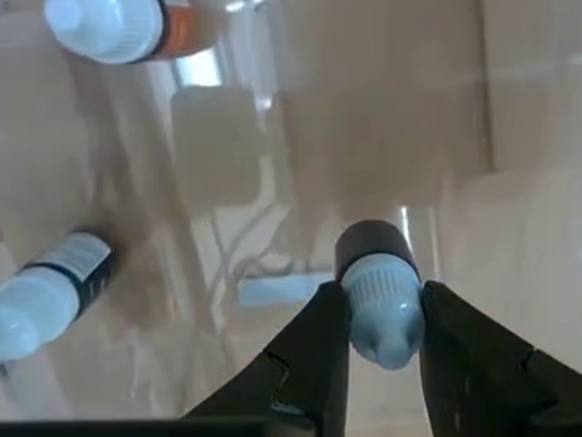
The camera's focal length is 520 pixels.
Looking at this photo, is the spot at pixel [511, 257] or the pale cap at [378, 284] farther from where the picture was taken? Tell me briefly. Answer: The spot at pixel [511, 257].
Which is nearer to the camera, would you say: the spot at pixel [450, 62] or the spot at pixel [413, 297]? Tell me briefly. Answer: The spot at pixel [413, 297] is closer to the camera.
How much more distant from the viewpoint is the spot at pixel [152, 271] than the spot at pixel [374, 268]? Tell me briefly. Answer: 0.062 m behind.
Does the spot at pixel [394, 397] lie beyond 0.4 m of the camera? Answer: Nope
